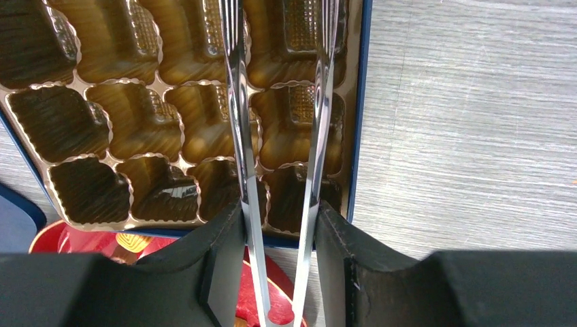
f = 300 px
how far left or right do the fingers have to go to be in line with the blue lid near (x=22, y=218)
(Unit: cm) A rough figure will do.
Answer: Left: 26 centimeters
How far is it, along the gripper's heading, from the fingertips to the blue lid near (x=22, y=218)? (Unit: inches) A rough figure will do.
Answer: 3 inches
